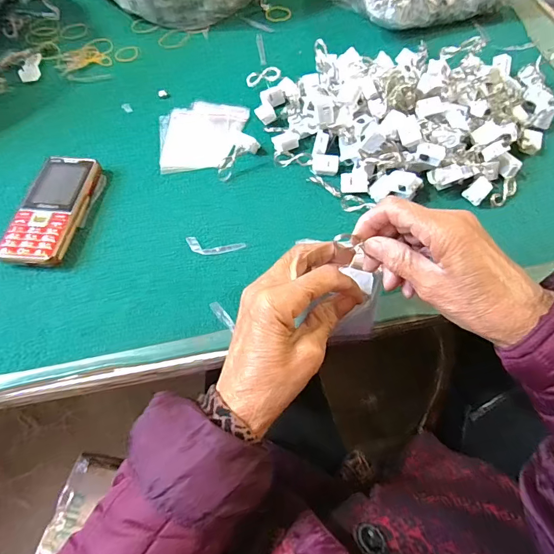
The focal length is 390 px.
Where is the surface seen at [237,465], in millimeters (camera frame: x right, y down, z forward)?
(-22, 113, 248)

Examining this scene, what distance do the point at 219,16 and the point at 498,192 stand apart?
0.46 meters

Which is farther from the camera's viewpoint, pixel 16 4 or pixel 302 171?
pixel 16 4

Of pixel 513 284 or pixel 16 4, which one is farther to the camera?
pixel 16 4

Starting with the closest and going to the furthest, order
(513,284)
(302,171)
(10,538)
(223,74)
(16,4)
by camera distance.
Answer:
1. (513,284)
2. (302,171)
3. (223,74)
4. (16,4)
5. (10,538)

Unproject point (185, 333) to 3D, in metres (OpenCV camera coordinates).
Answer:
(-0.078, 0.047, 0.353)

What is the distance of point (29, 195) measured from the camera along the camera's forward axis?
1.340 feet

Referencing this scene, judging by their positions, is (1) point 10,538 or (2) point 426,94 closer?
(2) point 426,94

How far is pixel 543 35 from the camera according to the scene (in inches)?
21.10

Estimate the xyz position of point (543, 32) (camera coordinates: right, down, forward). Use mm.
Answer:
(396, -363, 537)

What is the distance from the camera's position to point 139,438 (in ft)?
0.88

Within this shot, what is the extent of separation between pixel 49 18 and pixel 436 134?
57.7 cm

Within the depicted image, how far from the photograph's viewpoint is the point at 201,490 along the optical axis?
0.783ft

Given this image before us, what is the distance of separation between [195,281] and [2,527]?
738mm

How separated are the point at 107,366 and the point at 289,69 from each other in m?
0.42

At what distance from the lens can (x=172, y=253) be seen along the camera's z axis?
1.275ft

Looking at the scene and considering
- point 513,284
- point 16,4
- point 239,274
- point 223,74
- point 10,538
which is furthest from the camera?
point 10,538

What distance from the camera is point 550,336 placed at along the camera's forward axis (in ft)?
0.72

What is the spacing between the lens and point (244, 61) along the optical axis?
514 millimetres

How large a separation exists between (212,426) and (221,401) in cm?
1.7

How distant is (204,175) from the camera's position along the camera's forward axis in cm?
42.8

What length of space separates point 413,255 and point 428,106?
0.23 meters

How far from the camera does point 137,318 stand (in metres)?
0.36
